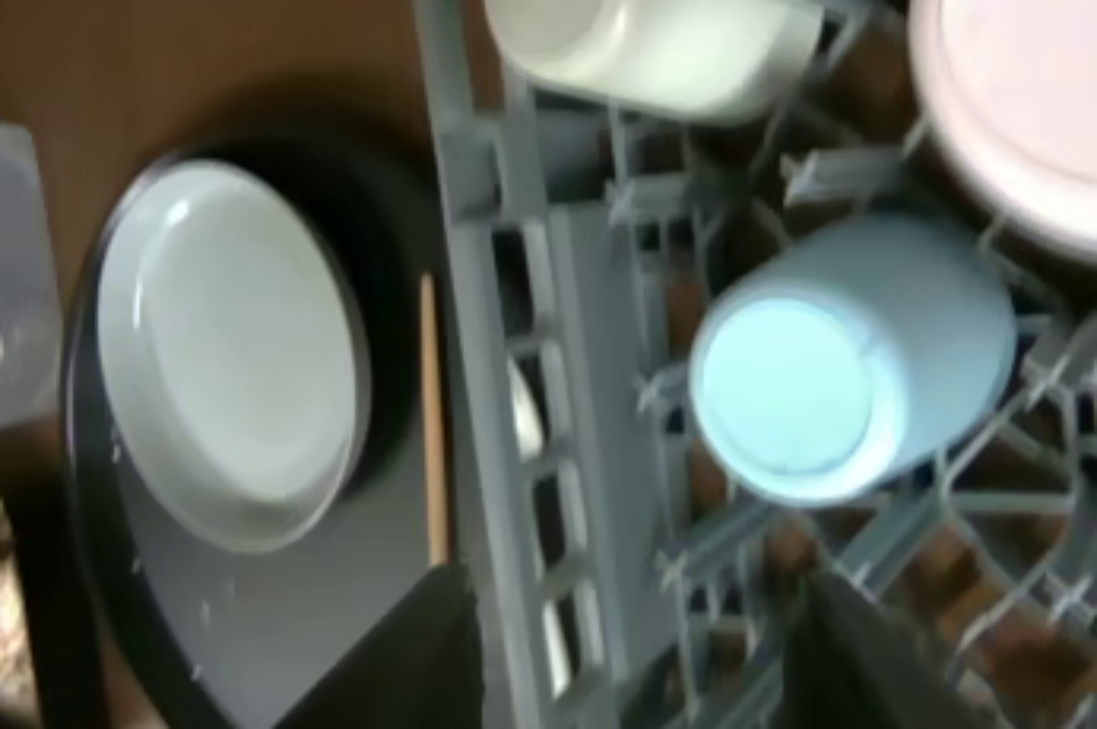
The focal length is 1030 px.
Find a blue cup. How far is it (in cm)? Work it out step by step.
Position in the image: (854, 343)
Endpoints: (790, 250), (913, 465)
Apparent size = √((913 - 790)² + (465 - 250)²) = 248 px
Actual size ≈ 6.1 cm
Depth = focal length · actual size / apparent size = 1030 · 6.1 / 248 = 25.3 cm
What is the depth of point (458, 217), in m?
0.309
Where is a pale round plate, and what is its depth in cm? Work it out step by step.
Position in the image: (229, 312)
Endpoints: (215, 163), (250, 548)
Apparent size = √((250 - 215)² + (548 - 163)²) = 387 px
Actual size ≈ 18.8 cm
Depth = focal length · actual size / apparent size = 1030 · 18.8 / 387 = 50.0 cm
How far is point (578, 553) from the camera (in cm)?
33.5
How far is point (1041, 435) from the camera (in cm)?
31.2
